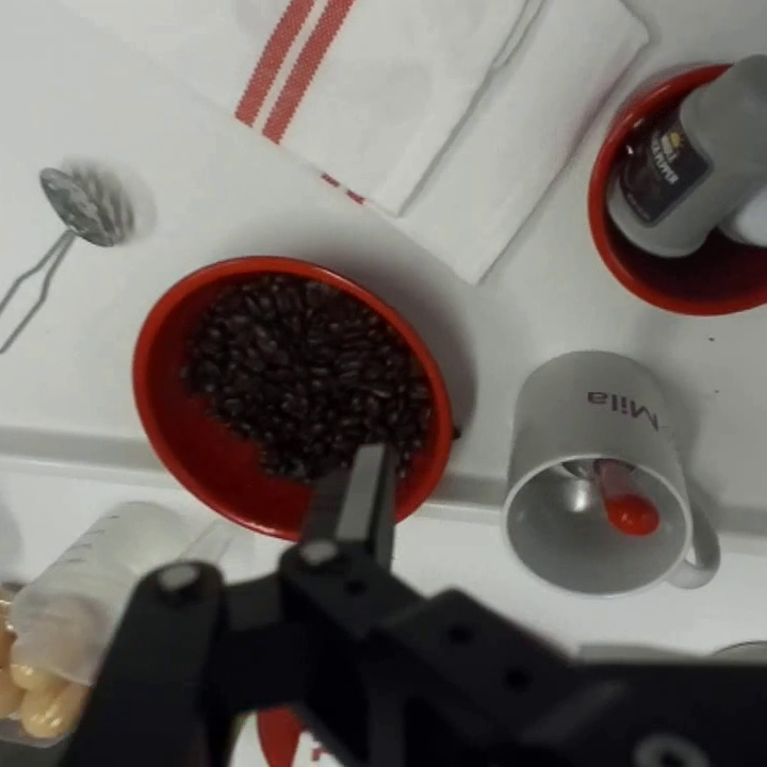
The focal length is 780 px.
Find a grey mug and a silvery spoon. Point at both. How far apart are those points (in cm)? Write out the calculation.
Grey mug: pixel (592, 415), depth ≈ 34.8 cm
Silvery spoon: pixel (76, 205), depth ≈ 40.4 cm
Offset in the image plane ≈ 27.8 cm
Depth offset = 40.4 − 34.8 = 5.6 cm
Distance = √(offset in the image plane² + depth offset²) = √(27.8² + 5.6²) = 28.4 cm
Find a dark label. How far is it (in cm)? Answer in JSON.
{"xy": [666, 170], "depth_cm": 26.6}
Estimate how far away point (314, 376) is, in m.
0.415
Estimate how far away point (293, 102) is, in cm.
36.2
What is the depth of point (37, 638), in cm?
45.8
